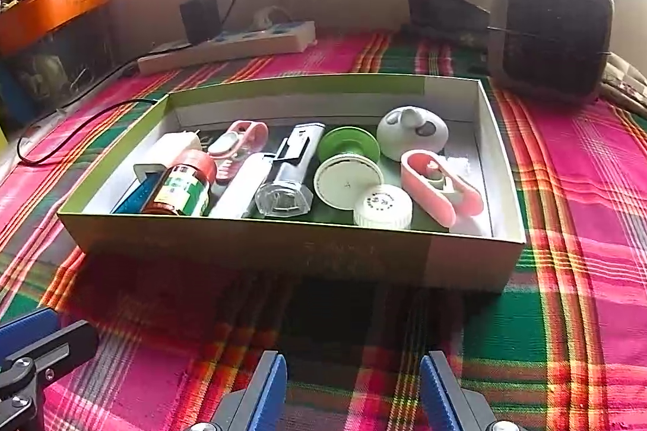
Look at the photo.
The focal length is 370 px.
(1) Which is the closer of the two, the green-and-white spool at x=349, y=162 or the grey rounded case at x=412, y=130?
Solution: The green-and-white spool is nearer.
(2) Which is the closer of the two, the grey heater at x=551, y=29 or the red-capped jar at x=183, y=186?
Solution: The red-capped jar is nearer.
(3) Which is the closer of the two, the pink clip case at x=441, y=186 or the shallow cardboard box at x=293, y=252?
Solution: The shallow cardboard box is nearer.
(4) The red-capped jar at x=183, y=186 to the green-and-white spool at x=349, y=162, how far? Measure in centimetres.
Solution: 8.4 centimetres or so.
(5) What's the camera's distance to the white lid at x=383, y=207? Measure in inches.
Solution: 6.5 inches, roughly.
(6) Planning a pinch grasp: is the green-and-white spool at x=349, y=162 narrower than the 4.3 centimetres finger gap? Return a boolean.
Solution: True
